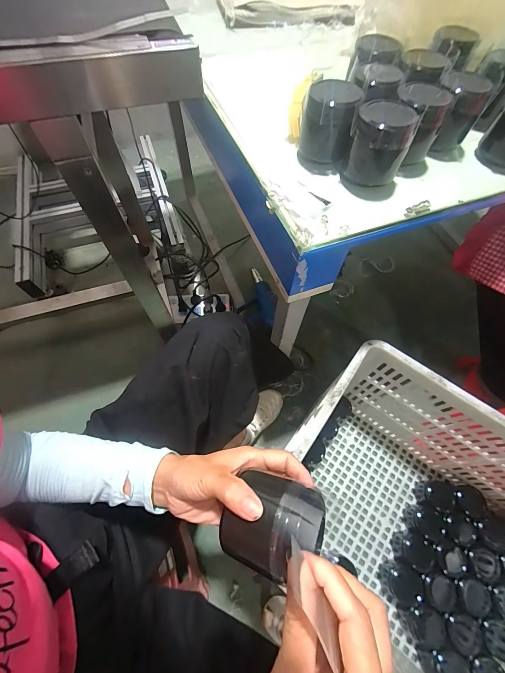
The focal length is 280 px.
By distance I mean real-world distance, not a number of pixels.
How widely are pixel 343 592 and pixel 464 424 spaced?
0.529 m

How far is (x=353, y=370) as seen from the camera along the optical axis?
0.510 m

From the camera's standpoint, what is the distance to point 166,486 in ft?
0.830

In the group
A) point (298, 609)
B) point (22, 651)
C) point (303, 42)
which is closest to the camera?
point (298, 609)

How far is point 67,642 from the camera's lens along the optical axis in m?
0.254

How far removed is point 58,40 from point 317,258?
0.377m

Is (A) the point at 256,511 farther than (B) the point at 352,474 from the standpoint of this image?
No

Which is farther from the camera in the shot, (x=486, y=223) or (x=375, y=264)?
(x=375, y=264)

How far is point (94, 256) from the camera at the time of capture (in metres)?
1.023

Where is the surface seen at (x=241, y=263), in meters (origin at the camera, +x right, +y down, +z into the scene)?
(-0.043, -0.289, 1.101)

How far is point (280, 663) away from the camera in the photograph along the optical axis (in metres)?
0.150

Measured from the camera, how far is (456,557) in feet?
2.011

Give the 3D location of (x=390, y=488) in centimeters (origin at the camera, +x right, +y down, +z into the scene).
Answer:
(35.7, 39.3, 71.8)

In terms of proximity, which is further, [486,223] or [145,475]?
[486,223]

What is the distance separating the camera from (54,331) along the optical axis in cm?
91.1

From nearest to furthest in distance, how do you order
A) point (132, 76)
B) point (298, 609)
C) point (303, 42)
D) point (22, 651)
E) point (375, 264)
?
point (298, 609) < point (22, 651) < point (132, 76) < point (303, 42) < point (375, 264)

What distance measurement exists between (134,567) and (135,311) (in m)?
0.738

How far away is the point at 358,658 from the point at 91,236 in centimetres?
124.7

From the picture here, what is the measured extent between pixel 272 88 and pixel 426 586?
3.653 feet

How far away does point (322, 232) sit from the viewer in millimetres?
315

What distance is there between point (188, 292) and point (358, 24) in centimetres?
73.7

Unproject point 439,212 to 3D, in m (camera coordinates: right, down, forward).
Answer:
(0.227, -0.151, 0.337)

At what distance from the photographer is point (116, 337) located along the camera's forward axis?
3.088 feet
